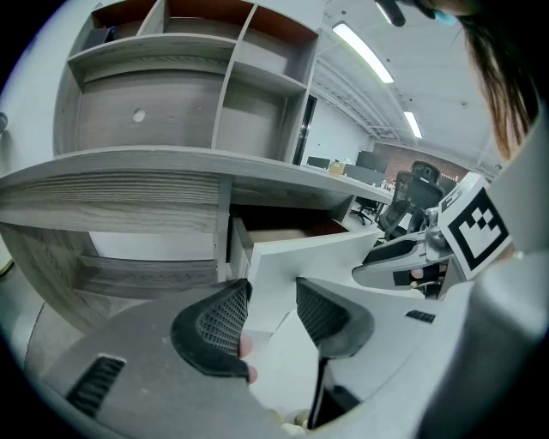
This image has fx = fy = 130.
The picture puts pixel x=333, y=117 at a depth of 2991 mm.
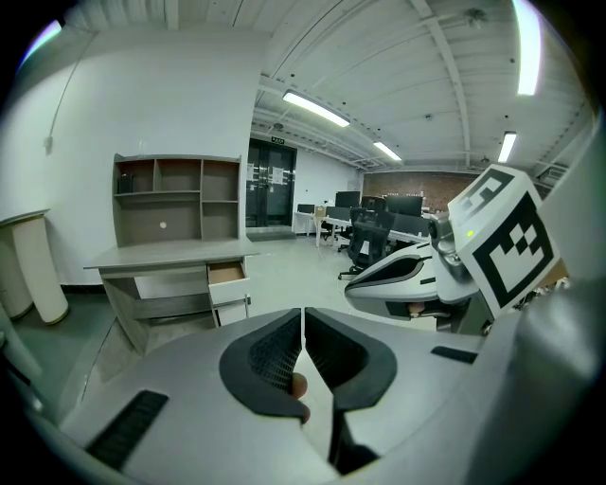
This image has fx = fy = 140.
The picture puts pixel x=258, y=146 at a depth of 3272 mm.
